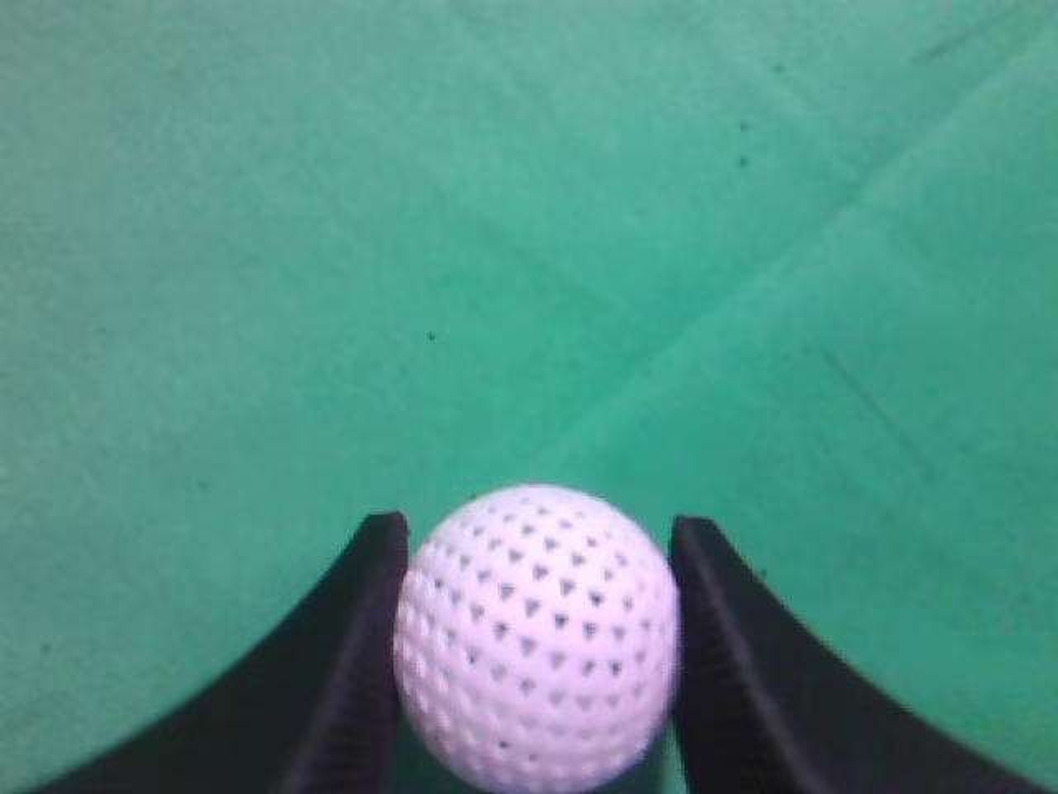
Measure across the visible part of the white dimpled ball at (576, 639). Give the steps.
Physical size ≈ 3.5 cm
Edge pixels: (395, 639), (678, 639)
Size in pixels = 678 - 395 = 283 px
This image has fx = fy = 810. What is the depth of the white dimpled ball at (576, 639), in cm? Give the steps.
Distance from the camera = focal length × physical size / size in pixels = 810 × 3.5 / 283 = 10.0 cm
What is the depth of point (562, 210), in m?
0.14
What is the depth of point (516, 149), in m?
0.14
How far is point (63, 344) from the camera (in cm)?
13.4
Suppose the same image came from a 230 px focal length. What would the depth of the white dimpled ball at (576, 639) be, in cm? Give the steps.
Distance from the camera = focal length × physical size / size in pixels = 230 × 3.5 / 283 = 2.8 cm
